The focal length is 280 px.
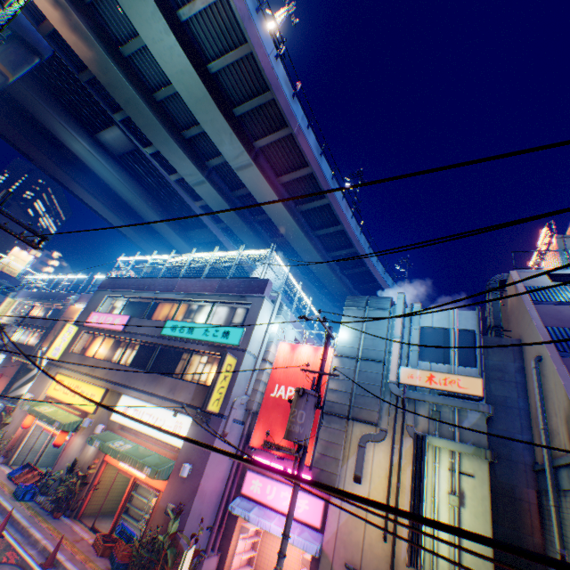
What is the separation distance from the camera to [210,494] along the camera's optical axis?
461 inches

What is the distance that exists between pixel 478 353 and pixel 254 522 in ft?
36.2

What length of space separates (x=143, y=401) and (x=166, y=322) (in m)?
4.43

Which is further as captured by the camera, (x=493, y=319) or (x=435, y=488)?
(x=493, y=319)

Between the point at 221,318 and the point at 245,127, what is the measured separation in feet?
47.7

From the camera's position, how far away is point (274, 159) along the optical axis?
76.0 ft

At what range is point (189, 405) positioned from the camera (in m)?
13.4

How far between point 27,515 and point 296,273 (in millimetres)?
29318

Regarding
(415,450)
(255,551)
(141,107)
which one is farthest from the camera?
(141,107)

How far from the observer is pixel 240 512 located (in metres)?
11.6

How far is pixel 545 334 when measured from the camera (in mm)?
10523

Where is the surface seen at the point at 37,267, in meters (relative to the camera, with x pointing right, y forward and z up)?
(-66.67, 76.88, 4.68)

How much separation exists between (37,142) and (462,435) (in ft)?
139

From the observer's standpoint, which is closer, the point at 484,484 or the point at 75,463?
the point at 484,484

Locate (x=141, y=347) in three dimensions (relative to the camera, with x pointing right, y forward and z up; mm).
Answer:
(-9076, 17984, -3962)

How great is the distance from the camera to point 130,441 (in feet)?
44.8

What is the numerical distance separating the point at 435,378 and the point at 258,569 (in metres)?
11.3

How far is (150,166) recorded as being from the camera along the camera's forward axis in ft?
98.1

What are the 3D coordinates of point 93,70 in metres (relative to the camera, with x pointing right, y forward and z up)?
(-12.81, 19.11, 14.36)

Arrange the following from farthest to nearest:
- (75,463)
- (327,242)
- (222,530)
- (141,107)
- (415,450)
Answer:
(327,242), (141,107), (75,463), (222,530), (415,450)

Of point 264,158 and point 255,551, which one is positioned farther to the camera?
point 264,158

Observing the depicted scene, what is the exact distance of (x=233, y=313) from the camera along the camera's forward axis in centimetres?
1623

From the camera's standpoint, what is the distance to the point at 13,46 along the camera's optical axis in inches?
781
